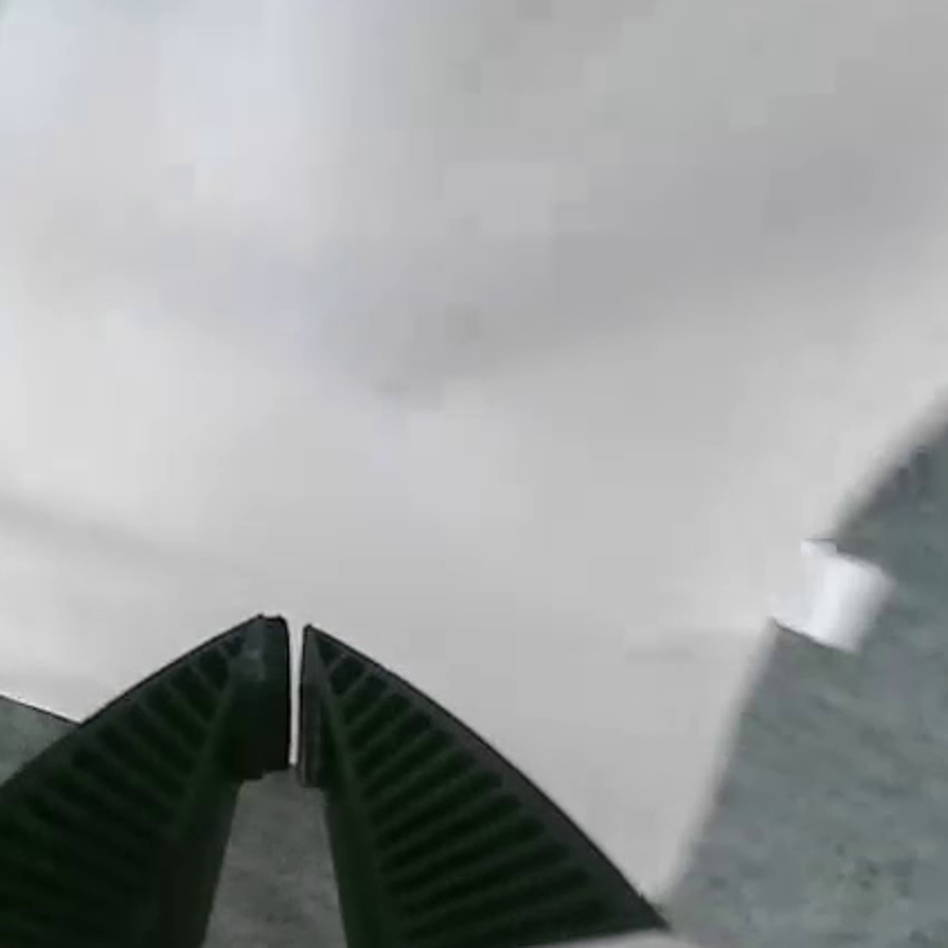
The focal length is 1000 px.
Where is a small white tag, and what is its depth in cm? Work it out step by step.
Location: (828, 593)
Edge pixels: (816, 641), (853, 557)
Span in the image = √((853 - 816)² + (641 - 557)²) = 92 px
Actual span ≈ 1.8 cm
Distance = focal length · actual span / span in the image = 1000 · 1.8 / 92 = 19.6 cm
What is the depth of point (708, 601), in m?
0.187
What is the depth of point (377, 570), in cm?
18.6
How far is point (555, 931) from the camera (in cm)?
8.2
